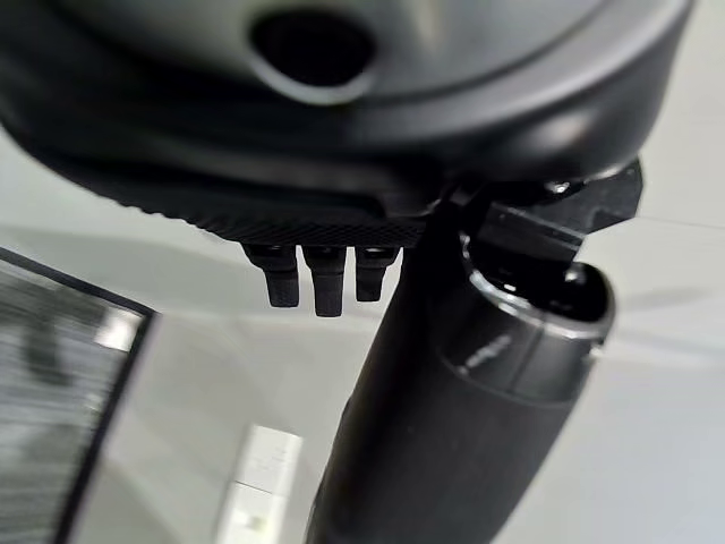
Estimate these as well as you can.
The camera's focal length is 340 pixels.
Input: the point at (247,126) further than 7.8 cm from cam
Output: no
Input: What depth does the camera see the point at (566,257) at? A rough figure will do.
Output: Around 6 cm.
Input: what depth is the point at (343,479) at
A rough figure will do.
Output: 7 cm.
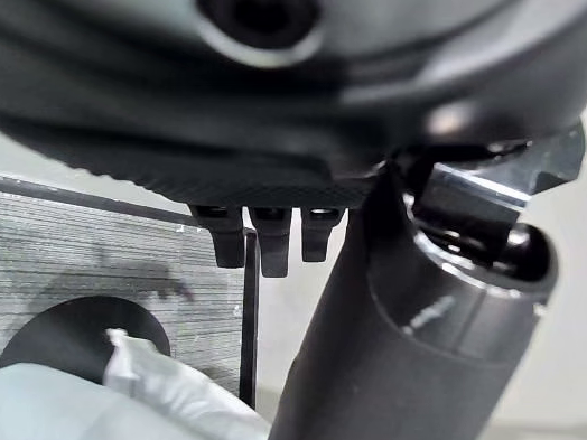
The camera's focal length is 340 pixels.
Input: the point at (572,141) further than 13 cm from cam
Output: no
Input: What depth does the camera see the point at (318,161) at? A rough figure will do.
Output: Around 6 cm.
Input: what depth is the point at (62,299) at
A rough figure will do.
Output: 59 cm.
